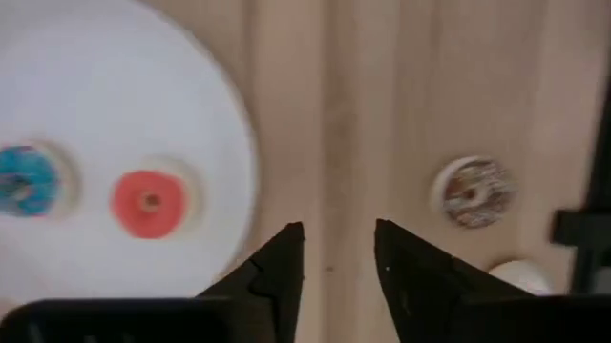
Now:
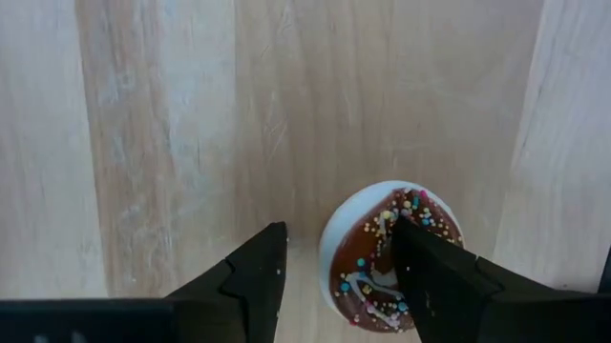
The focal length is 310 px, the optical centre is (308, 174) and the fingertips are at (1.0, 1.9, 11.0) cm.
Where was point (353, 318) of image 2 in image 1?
[455, 218]
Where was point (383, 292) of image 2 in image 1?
[469, 208]
